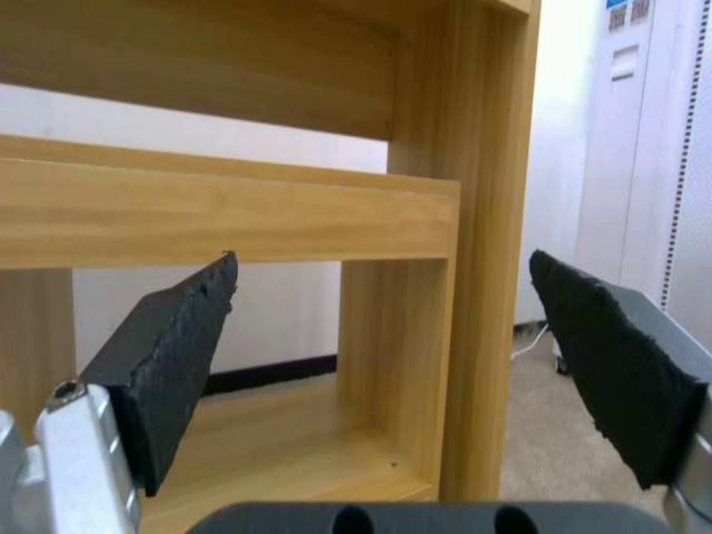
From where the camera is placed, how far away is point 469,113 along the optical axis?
64.8 centimetres

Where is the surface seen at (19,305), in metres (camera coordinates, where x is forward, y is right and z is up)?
(0.434, -0.412, -0.034)

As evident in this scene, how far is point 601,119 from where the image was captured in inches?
45.97

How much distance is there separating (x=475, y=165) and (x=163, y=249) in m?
0.506

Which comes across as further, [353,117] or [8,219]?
[353,117]

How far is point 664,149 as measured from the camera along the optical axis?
40.00 inches

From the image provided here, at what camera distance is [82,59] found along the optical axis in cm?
60.5

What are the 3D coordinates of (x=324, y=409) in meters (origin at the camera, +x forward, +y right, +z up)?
(0.860, -0.080, -0.253)

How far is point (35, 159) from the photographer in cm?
33.6

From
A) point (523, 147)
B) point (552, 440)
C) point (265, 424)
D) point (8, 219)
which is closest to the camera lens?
point (8, 219)

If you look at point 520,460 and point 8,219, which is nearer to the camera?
point 8,219

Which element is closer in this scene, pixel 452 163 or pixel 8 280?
pixel 8 280

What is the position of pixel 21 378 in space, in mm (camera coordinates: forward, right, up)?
(433, -409, -101)

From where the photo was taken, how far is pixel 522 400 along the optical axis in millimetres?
1195

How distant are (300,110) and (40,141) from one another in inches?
20.17

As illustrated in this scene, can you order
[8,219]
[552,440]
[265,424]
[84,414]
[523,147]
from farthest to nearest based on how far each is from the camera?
[552,440]
[265,424]
[523,147]
[8,219]
[84,414]

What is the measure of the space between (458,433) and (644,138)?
0.918 meters

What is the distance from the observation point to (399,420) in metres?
0.727

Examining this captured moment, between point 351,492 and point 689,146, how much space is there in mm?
1120

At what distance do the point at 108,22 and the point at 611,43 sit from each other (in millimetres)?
1379

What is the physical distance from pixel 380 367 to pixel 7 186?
62.4 cm

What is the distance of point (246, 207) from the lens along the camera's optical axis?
0.433m

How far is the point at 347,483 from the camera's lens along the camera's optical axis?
656 mm
